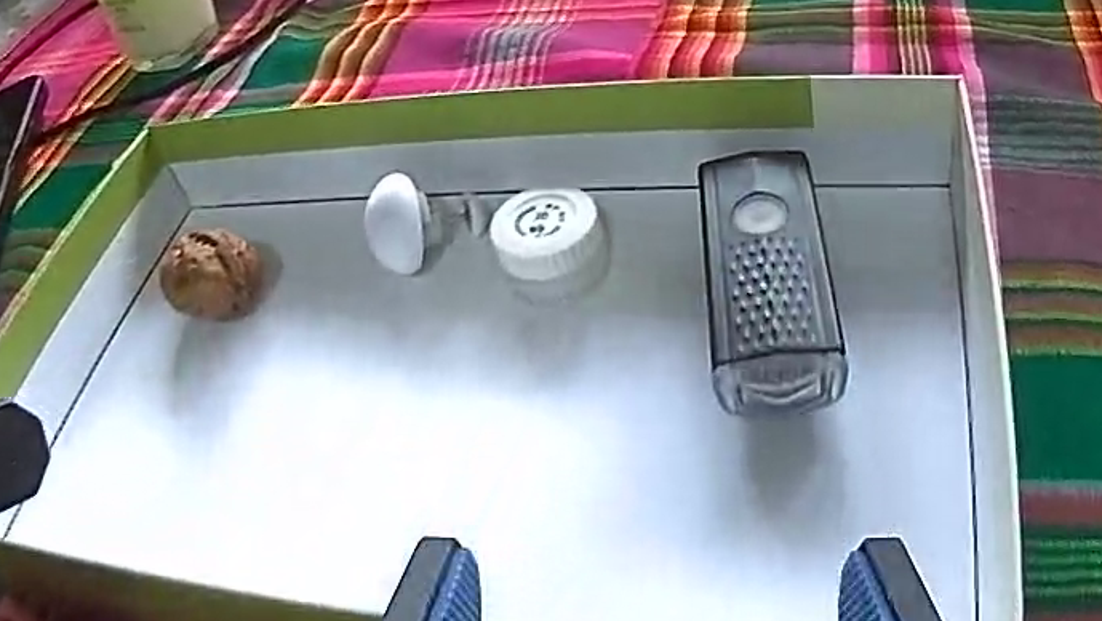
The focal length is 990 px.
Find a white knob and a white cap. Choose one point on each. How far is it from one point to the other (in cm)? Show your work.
White knob: at (397, 218), depth ≈ 24.4 cm
White cap: at (549, 239), depth ≈ 23.2 cm
Offset across the image ≈ 4.1 cm
Depth offset = 24.4 - 23.2 = 1.2 cm
Straight-line distance = √(offset across the image² + depth offset²) = √(4.1² + 1.2²) = 4.3 cm
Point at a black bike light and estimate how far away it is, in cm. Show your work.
Location: (768, 298)
Edges: (707, 288), (829, 277)
Apparent size = √((829 - 707)² + (288 - 277)²) = 122 px
Actual size ≈ 2.6 cm
Depth = focal length × actual size / apparent size = 990 × 2.6 / 122 = 21.1 cm
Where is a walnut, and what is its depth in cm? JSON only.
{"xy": [213, 271], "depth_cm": 24.2}
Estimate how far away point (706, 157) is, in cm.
25.4
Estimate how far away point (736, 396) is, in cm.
20.3
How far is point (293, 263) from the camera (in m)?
0.270
